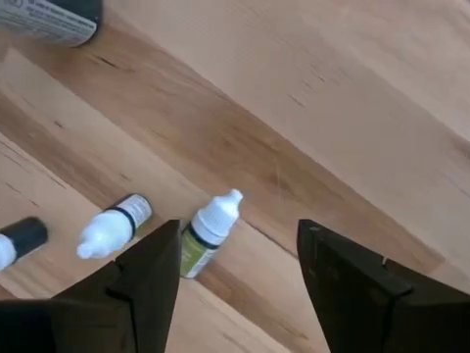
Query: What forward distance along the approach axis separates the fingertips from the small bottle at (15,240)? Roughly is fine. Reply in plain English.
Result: The approach-axis offset between the TCP and the small bottle at (15,240) is 4 centimeters.
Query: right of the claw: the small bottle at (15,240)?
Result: No
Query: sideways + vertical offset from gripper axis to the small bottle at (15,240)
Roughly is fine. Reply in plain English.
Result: Aligning the claw with the small bottle at (15,240) in the gripper frame takes 11 centimeters left and 3 centimeters down.
